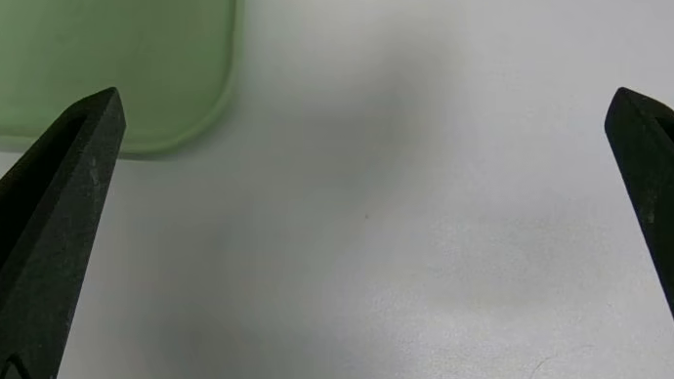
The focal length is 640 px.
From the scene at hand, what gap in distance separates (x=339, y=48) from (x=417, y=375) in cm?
12.1

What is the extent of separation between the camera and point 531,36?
23.0 centimetres

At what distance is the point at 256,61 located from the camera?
230 millimetres

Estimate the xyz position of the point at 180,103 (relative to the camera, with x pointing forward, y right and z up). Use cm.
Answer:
(22.8, -5.8, 3.2)

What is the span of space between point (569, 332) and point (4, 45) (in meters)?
0.23

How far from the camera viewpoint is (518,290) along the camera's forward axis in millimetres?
232

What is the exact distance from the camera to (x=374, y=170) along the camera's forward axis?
0.759 feet

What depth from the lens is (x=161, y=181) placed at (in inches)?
9.11

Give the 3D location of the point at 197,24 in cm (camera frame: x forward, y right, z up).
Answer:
(22.8, -5.2, 6.1)

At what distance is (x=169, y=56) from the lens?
22.8 centimetres

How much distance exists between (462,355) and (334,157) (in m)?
0.08

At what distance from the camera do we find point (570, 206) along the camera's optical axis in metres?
0.23

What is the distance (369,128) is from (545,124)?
63 millimetres

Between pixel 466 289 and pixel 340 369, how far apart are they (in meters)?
0.05

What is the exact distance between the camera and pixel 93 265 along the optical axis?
0.23 m

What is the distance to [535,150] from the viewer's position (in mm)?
231

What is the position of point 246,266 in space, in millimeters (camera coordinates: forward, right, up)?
(232, -33, -28)

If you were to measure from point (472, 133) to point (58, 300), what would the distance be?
167 millimetres
